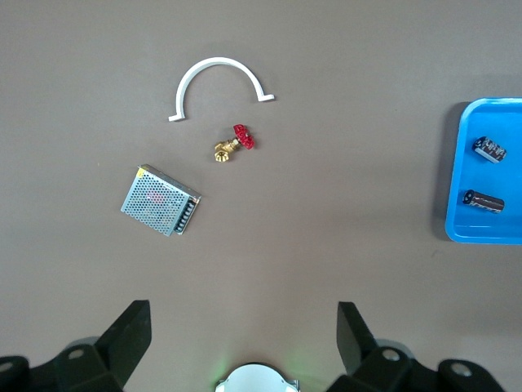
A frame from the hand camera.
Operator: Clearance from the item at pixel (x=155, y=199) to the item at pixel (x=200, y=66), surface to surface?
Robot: 95 millimetres
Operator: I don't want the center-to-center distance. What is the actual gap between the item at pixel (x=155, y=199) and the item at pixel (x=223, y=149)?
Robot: 78 millimetres
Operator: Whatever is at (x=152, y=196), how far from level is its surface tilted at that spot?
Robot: 4 degrees
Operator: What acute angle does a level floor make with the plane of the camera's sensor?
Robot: 13 degrees
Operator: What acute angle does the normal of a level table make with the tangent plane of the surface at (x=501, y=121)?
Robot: 89 degrees
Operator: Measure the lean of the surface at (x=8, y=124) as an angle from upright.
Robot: 90 degrees
